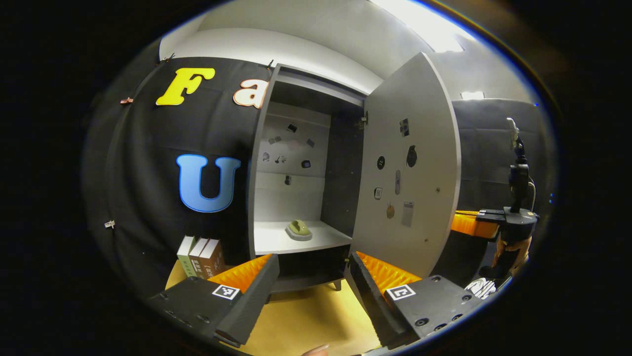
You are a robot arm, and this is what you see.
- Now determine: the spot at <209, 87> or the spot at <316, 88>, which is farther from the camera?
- the spot at <209, 87>
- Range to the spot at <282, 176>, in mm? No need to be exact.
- approximately 691 mm
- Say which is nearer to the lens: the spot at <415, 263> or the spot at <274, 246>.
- the spot at <415, 263>
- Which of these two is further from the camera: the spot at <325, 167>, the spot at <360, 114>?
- the spot at <325, 167>
